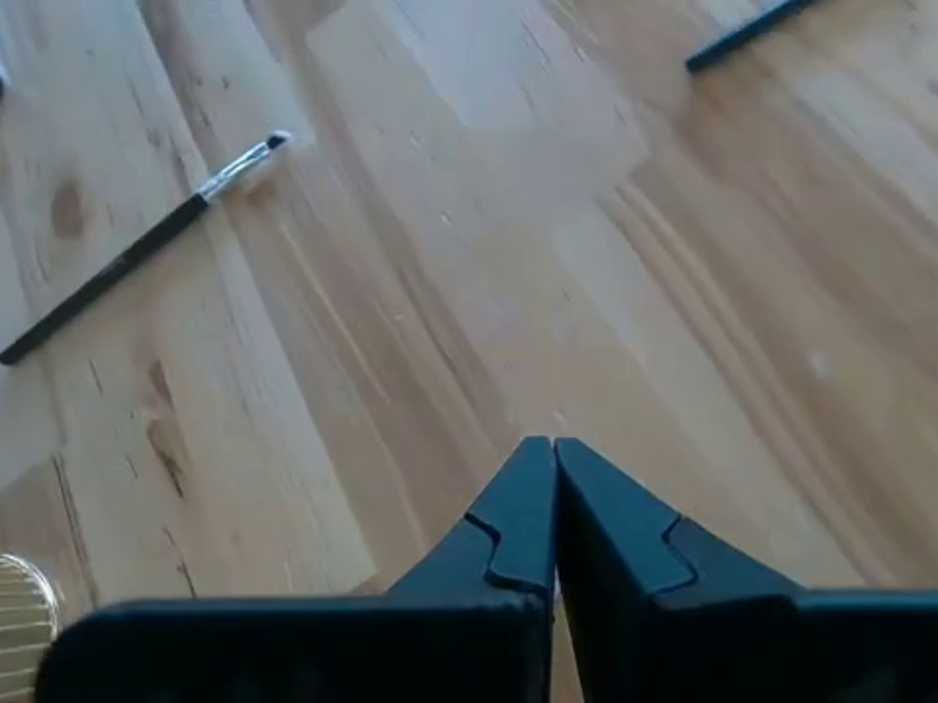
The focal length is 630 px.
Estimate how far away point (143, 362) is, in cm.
22.2
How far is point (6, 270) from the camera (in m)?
0.265
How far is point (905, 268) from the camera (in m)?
0.149
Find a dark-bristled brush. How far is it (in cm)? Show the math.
Pixel: (186, 213)
Edges: (5, 364), (284, 131)
Size in pixels = √((284 - 5)² + (364 - 131)²) = 363 px
Physical size ≈ 14.3 cm
Distance = focal length · physical size / size in pixels = 630 · 14.3 / 363 = 24.8 cm
